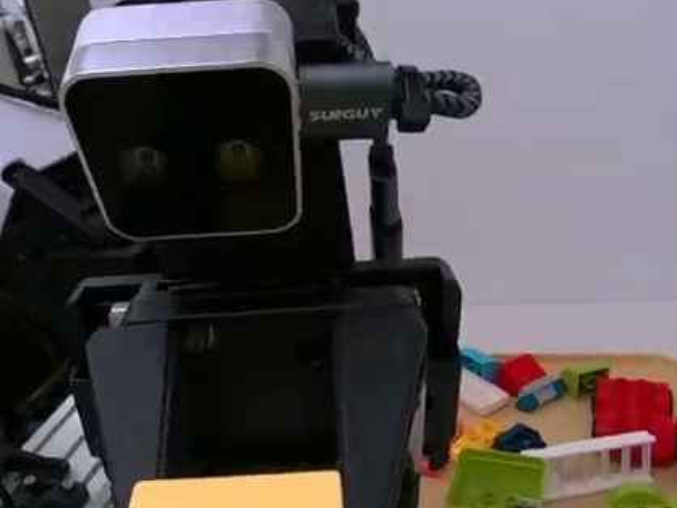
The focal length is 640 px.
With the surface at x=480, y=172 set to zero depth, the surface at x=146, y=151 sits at -24 inches.
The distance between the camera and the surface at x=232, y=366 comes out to 6 inches.
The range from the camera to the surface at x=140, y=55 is 4 inches.
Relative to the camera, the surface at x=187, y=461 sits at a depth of 5 inches.
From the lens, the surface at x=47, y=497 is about 19 inches away.
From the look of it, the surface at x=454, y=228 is 30 inches from the camera.
